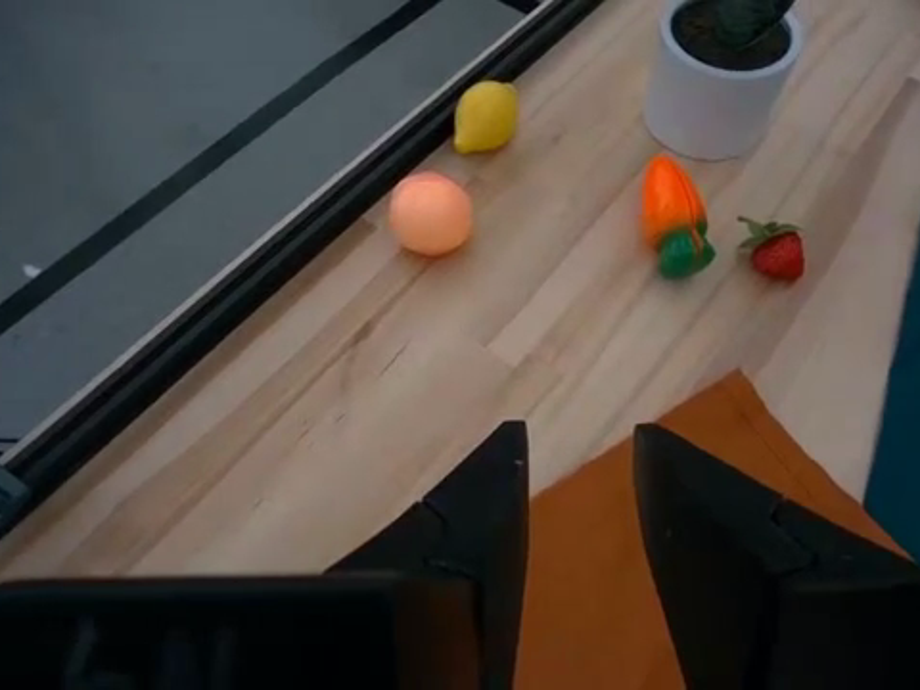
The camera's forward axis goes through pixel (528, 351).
How far is the yellow lemon from the closed-fingertip point along each camera axis (x right, y down, z forward)? Report x, y, z in m, measured from the fingertips.
-0.040, -0.182, 0.323
Where is the peach ball located with respect to the camera? Answer as x, y, z in m, with axes x right, y down, z forward.
-0.059, -0.085, 0.383
Suppose the fingertips of the gripper sit at the origin. Along the camera axes, x right, y down, z forward, where is the orange carrot, in m?
0.082, -0.117, 0.286
